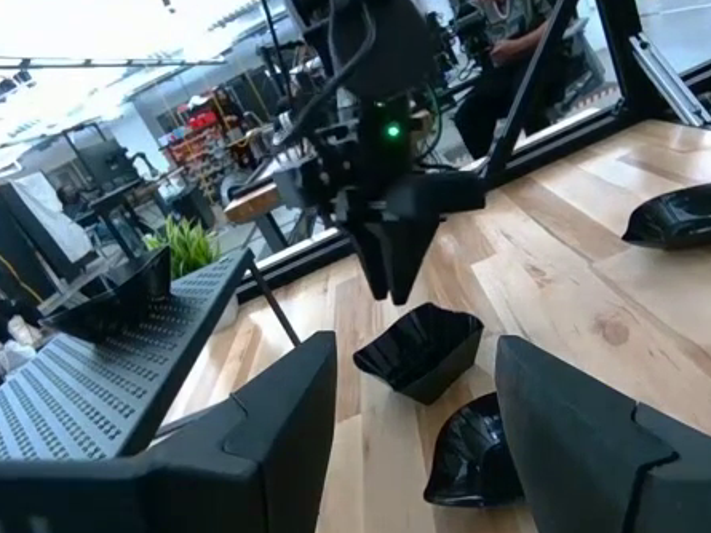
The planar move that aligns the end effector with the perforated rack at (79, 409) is twenty centimetres left and fourteen centimetres down.
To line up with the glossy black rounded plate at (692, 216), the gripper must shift right.
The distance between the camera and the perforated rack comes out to thirty-two centimetres.
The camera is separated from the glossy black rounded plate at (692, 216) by forty-two centimetres.
